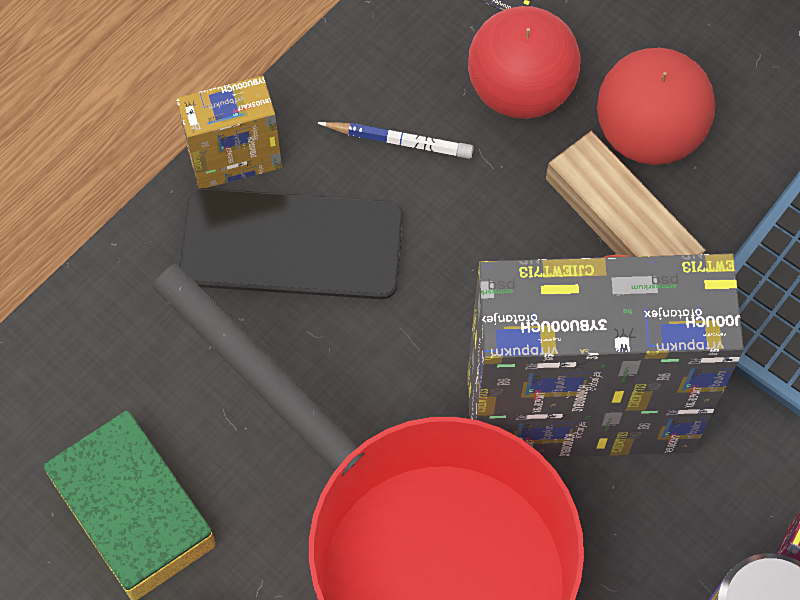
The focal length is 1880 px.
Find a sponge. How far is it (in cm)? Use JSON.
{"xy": [130, 505], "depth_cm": 122.9}
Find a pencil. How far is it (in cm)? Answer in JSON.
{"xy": [403, 139], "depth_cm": 136.1}
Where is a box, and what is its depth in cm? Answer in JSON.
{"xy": [230, 132], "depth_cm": 128.8}
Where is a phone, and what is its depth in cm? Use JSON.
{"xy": [292, 243], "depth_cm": 133.1}
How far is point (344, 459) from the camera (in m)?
1.183
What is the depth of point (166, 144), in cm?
209.6
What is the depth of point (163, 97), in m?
2.118
